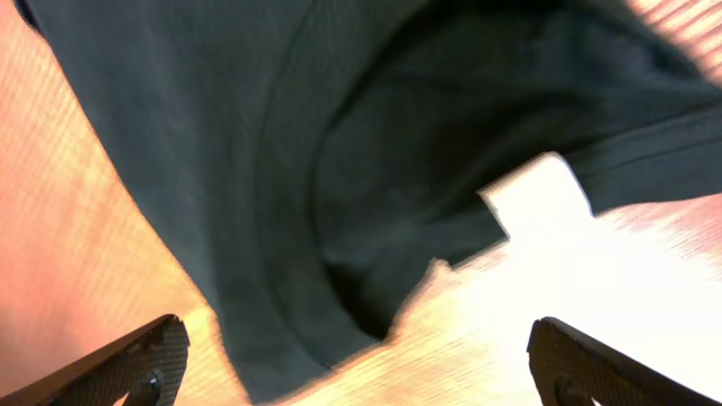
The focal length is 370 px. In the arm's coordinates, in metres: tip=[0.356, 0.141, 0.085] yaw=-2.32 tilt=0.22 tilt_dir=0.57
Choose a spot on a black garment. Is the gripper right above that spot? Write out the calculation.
Black garment: at (309, 122)
Spot straight below the gripper: (397, 206)
Error right in the picture: about -0.044 m
Error up in the picture: about 0.038 m
Picture right, in the arm's axes = (cos(yaw), sin(yaw)) = (cos(-2.32), sin(-2.32)) = (-0.681, -0.732)
Picture up, in the arm's axes = (-sin(yaw), cos(yaw)) = (0.732, -0.681)
Move = error right * picture right + error up * picture up = -0.044 * (-0.681, -0.732) + 0.038 * (0.732, -0.681) = (0.058, 0.006) m
Target = tip + move = (0.356, 0.141) + (0.058, 0.006) = (0.414, 0.147) m
Distance to move = sqrt(0.058^2 + 0.006^2) = 0.058 m
Lined up (within 0.02 m)? 0.058 >= 0.02, so no
